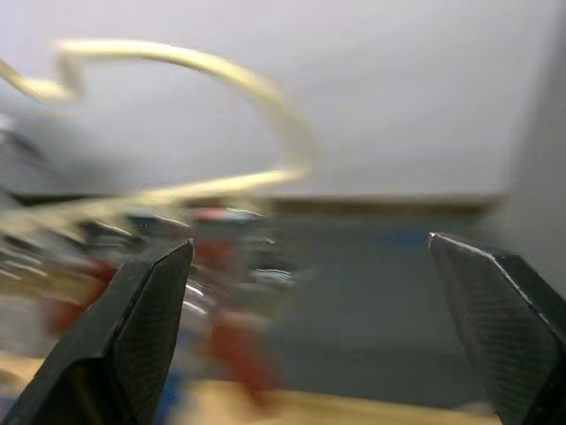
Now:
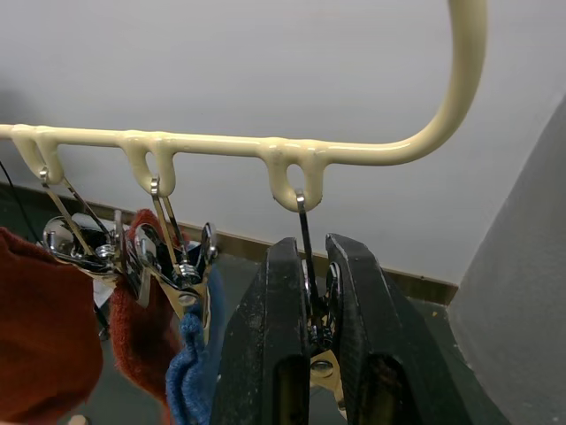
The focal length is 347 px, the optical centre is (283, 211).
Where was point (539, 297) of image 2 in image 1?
out of view
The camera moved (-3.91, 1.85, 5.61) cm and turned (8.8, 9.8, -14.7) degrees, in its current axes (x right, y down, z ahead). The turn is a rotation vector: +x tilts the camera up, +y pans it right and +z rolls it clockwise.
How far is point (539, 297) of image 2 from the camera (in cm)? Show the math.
Same point in image 1: out of view, so can't triangulate
Depth ~ 69.6 cm
